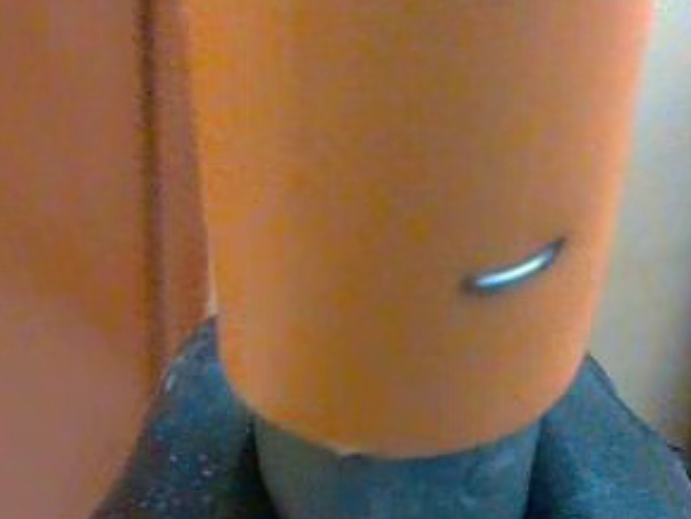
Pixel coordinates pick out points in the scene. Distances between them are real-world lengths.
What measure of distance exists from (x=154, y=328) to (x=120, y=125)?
0.576 feet

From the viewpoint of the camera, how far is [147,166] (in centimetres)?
64.3

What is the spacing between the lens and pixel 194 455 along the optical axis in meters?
0.068

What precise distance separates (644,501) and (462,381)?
0.059 ft

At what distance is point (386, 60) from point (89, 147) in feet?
1.940

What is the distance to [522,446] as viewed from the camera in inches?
2.50

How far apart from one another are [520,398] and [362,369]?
1.0cm

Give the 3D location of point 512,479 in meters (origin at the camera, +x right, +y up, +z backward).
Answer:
(0.011, -0.015, -0.064)

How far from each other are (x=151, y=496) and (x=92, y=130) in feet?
1.884

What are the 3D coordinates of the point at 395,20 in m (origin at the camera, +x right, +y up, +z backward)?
(0.003, 0.012, -0.052)

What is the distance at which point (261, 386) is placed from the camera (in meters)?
0.061

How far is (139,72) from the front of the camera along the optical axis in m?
0.601

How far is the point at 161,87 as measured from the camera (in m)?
0.612

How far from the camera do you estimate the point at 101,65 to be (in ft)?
1.932

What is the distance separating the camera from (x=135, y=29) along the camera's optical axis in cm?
58.3

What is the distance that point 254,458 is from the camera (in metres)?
0.069

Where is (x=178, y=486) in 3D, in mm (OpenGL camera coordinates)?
(-12, -16, -66)
